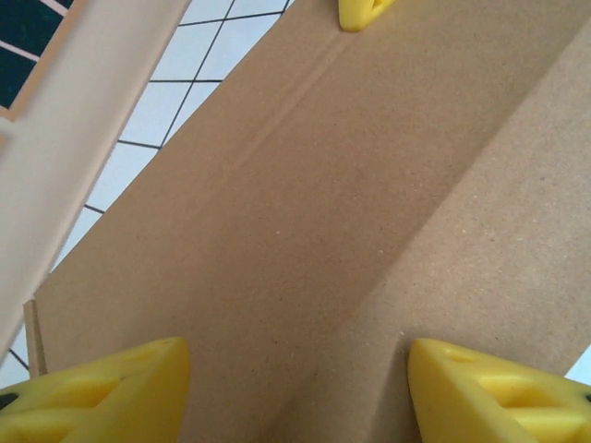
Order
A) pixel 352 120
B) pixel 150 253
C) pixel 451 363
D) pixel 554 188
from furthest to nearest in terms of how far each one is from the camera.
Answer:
pixel 150 253 → pixel 352 120 → pixel 554 188 → pixel 451 363

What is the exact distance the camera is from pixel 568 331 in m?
0.089

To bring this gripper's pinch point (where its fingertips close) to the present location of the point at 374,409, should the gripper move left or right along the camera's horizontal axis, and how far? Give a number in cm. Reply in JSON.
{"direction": "right", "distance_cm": 1.9}

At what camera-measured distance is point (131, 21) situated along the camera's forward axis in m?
0.525

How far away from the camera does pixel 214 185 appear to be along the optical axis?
0.169 meters

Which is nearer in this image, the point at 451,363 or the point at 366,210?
the point at 451,363

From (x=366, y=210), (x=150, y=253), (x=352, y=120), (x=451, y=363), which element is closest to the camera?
(x=451, y=363)

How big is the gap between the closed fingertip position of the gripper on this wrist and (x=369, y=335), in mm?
22

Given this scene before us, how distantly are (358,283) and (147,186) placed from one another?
0.138 meters

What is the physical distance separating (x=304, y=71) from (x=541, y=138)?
11.1 centimetres

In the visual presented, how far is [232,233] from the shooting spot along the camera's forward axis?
0.148 m

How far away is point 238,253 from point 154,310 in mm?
44

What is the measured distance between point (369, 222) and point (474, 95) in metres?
0.056

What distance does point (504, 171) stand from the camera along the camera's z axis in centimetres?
10.6

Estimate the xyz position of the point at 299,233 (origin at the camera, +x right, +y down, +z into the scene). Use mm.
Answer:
(2, 3, 131)

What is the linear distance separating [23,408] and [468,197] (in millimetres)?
114

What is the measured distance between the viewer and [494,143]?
110 millimetres

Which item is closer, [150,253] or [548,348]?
[548,348]

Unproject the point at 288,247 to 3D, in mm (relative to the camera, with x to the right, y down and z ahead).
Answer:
(-2, 9, 130)

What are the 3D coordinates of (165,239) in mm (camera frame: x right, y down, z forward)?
(-59, 7, 168)

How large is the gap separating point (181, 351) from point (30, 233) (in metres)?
0.504

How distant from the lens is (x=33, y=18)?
1.430ft

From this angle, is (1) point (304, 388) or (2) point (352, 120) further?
(2) point (352, 120)

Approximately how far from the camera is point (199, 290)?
14.2 centimetres

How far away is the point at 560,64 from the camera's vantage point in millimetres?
111

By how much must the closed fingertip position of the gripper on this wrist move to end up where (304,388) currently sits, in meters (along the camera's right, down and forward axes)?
(0.002, 0.013, 0.010)

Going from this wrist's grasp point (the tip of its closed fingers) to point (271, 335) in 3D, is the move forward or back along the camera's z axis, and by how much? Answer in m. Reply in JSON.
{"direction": "forward", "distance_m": 0.023}
